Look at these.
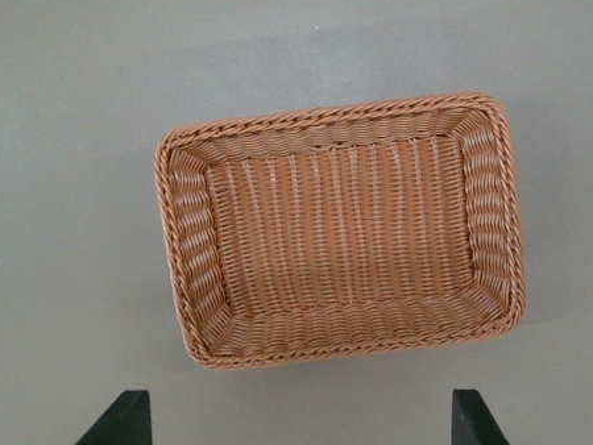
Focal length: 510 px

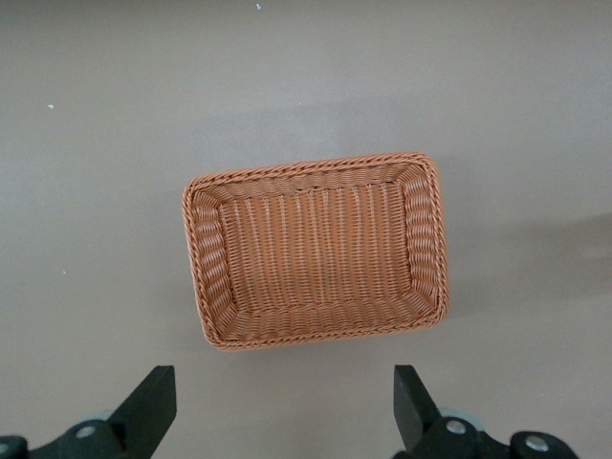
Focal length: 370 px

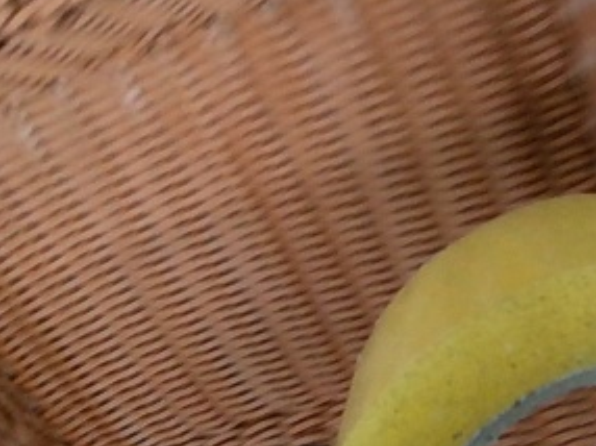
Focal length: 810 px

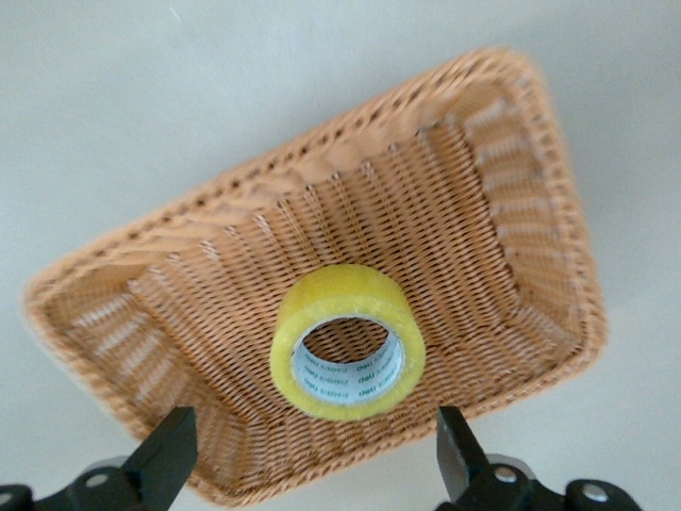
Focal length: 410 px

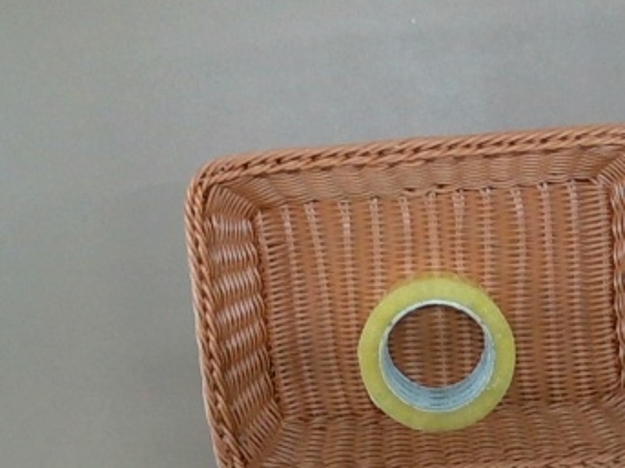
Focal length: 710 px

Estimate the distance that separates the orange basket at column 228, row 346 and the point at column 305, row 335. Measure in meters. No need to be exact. About 0.07 meters, straight-line.
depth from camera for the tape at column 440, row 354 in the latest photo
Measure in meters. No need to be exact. Roughly 0.54 meters from the viewpoint.
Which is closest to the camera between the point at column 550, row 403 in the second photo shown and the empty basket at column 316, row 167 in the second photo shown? I'd say the empty basket at column 316, row 167 in the second photo shown.
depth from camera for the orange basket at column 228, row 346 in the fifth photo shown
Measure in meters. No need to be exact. Its depth is about 0.51 meters.
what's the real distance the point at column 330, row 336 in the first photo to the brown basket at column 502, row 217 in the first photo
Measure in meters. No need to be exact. It's about 0.21 meters.
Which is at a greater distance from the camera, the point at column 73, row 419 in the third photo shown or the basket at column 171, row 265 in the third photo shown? The more distant is the point at column 73, row 419 in the third photo shown.
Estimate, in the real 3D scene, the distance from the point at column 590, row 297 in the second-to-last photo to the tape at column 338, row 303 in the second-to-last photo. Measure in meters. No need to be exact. Best guess: 0.16 meters.
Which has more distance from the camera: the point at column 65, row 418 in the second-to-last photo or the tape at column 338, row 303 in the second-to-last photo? The point at column 65, row 418 in the second-to-last photo.
